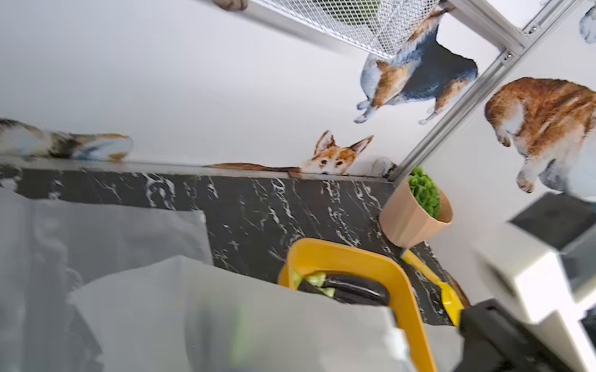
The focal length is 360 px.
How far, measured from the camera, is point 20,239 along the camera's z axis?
451 mm

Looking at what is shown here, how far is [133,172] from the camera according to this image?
22.71 inches

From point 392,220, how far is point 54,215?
0.55 meters

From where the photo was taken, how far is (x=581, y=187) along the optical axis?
0.62 metres

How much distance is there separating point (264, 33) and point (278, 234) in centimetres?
29.1

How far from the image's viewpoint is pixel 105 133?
0.54 m

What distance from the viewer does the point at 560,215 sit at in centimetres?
12.5

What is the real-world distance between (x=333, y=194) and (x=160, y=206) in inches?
13.77

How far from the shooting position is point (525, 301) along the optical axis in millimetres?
118

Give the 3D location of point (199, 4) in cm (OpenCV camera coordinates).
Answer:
(-10.4, -18.9, 46.0)

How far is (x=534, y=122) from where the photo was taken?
696 millimetres

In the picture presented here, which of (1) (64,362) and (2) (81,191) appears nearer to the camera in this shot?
(1) (64,362)

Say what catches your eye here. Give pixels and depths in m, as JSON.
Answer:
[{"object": "dark eggplant", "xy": [352, 286], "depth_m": 0.591}]

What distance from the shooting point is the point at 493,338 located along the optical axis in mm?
173

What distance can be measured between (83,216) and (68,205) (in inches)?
0.78

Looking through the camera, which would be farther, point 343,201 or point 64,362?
point 343,201

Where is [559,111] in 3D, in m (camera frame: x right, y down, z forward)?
(0.524, -0.142, 0.658)
